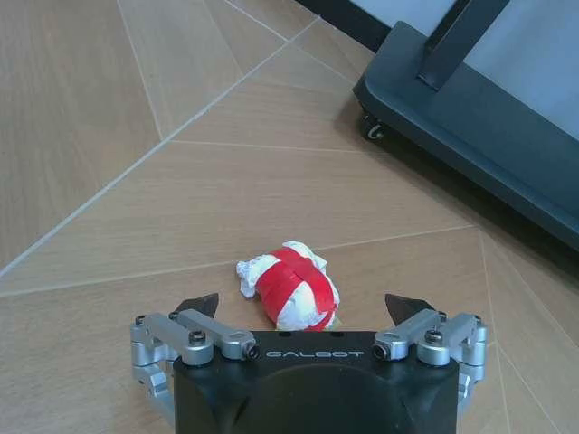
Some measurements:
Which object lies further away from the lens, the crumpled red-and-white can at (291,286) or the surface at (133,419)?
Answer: the crumpled red-and-white can at (291,286)
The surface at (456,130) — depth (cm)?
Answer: 45.1 cm
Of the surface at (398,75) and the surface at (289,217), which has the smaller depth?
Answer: the surface at (289,217)
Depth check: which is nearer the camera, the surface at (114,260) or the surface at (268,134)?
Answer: the surface at (114,260)
